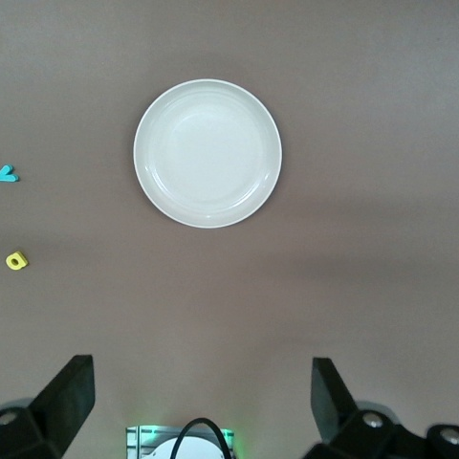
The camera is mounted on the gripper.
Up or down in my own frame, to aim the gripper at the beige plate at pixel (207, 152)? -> Up
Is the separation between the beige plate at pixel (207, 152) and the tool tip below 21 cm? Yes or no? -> No
